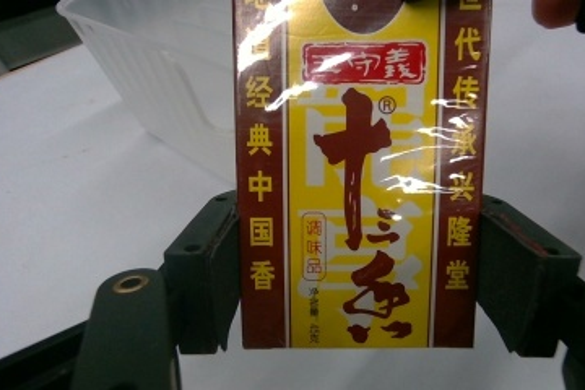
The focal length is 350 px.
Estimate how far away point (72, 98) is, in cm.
31.5
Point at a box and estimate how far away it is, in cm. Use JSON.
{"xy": [361, 85], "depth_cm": 8.1}
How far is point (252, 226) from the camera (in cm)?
8.1
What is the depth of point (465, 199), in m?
0.08
